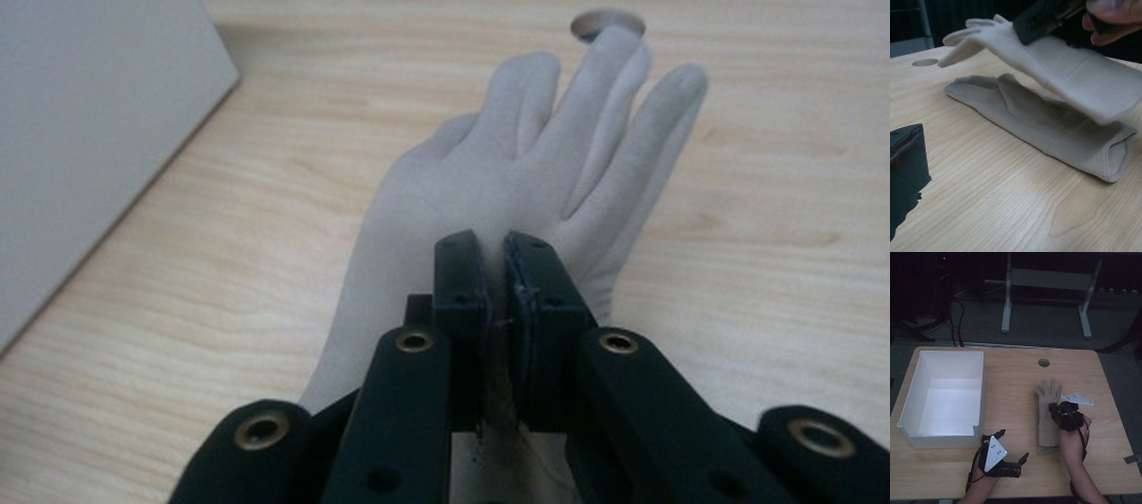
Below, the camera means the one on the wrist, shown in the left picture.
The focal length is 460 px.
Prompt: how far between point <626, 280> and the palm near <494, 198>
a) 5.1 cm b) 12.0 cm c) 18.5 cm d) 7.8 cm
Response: b

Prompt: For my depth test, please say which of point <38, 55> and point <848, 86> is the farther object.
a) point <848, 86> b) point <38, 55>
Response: a

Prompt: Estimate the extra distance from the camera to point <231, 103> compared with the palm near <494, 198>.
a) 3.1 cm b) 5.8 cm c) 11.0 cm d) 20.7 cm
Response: d

